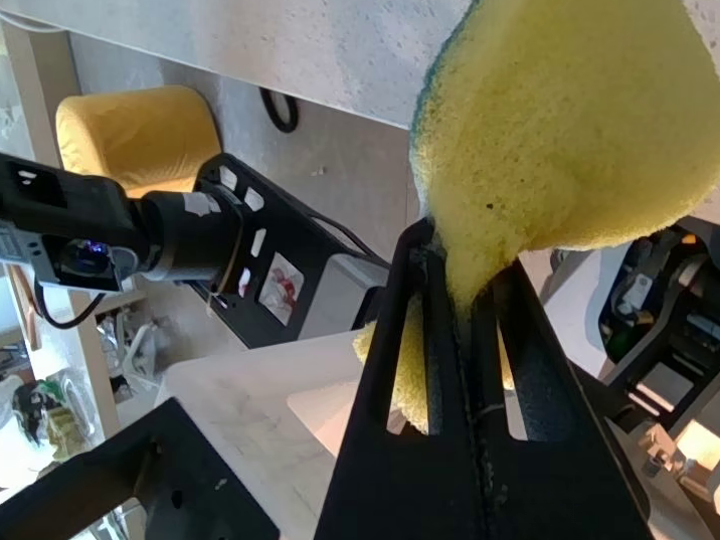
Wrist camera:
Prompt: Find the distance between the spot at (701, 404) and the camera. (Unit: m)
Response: Roughly 0.872 metres.

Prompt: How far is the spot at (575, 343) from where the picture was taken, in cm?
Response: Maybe 114.9 centimetres.

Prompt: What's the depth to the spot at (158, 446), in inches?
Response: Close to 12.1 inches.

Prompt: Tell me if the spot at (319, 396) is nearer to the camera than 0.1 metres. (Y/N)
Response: N.

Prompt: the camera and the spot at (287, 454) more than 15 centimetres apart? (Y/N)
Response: Y.

